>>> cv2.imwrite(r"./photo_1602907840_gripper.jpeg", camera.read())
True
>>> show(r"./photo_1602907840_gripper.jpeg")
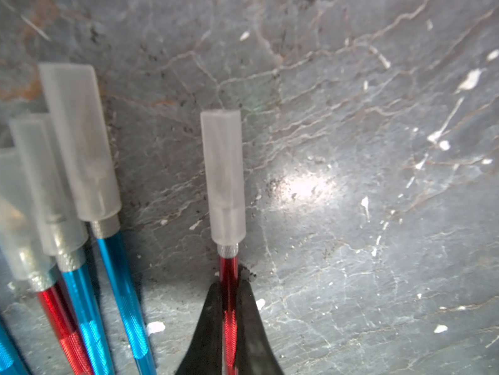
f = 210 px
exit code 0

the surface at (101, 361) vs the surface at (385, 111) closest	the surface at (385, 111)
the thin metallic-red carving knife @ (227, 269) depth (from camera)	87 millimetres
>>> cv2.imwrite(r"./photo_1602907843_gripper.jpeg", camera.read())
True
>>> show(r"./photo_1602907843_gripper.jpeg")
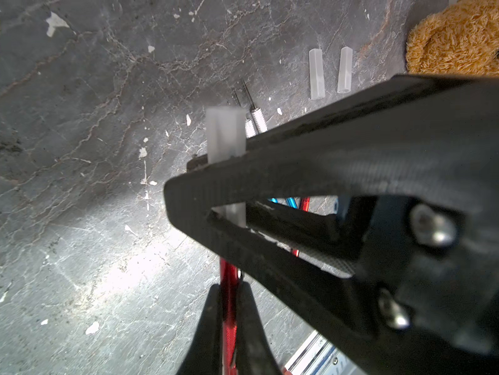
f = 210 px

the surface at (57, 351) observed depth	121 millimetres
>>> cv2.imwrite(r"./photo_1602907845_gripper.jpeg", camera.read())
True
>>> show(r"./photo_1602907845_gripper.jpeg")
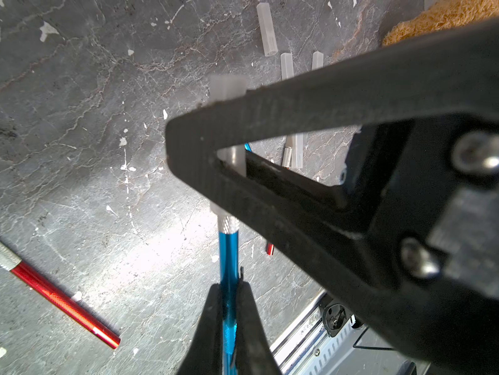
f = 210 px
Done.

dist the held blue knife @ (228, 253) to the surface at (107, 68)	144 millimetres
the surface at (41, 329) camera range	137 millimetres
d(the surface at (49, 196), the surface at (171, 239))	90 millimetres
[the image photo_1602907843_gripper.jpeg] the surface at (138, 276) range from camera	142 millimetres
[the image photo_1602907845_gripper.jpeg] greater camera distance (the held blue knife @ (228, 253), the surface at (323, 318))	the surface at (323, 318)
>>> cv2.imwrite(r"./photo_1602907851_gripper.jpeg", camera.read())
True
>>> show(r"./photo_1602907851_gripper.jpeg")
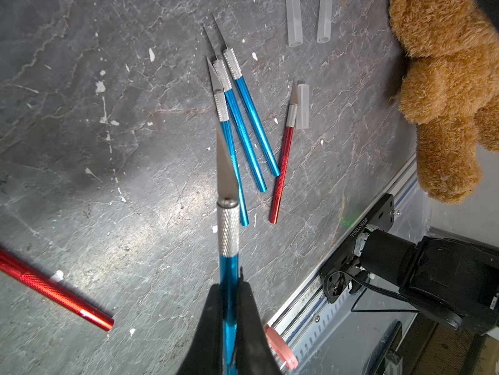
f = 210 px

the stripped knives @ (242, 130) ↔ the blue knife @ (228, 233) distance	118 millimetres
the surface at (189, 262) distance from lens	177 millimetres
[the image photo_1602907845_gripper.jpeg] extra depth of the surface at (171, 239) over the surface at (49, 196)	52 millimetres
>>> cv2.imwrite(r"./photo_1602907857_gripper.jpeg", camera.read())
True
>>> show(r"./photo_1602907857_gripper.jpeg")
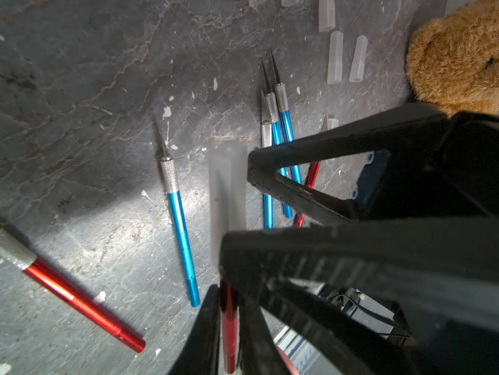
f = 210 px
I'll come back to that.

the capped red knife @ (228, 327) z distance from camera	85 millimetres
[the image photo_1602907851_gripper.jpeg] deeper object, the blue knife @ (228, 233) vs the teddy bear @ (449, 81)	the teddy bear
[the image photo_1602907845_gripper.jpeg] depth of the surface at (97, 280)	151 millimetres
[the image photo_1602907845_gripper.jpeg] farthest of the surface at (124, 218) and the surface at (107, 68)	the surface at (124, 218)
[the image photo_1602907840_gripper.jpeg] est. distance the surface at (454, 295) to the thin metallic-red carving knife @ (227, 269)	120 millimetres
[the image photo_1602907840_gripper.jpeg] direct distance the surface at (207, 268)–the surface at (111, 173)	52 millimetres
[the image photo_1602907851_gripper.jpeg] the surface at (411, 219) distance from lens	498 millimetres
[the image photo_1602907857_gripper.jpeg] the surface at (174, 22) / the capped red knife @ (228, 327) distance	141 millimetres
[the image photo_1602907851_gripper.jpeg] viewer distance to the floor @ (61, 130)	106 millimetres
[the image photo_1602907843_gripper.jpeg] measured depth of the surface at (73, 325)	123 millimetres
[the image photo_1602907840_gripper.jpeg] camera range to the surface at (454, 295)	120 millimetres
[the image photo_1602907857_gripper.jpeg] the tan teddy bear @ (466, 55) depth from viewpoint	276 millimetres
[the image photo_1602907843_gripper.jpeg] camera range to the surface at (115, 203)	125 millimetres
